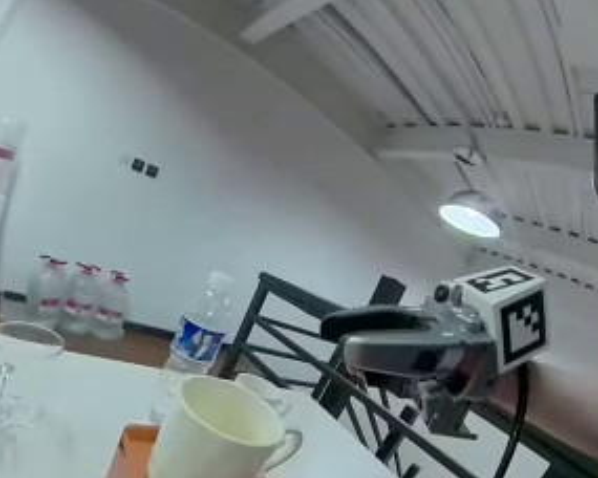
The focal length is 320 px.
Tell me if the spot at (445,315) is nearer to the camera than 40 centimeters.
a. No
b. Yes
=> b
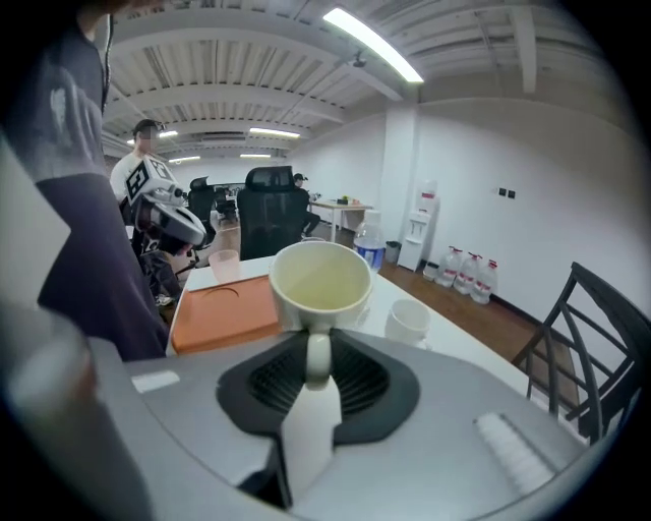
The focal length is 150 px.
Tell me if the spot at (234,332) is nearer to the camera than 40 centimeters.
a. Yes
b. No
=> a
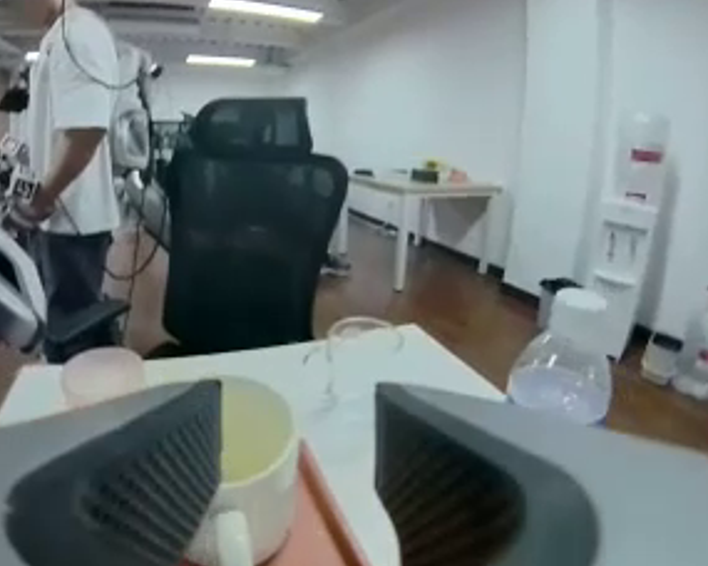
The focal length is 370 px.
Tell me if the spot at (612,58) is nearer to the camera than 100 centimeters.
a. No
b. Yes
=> a
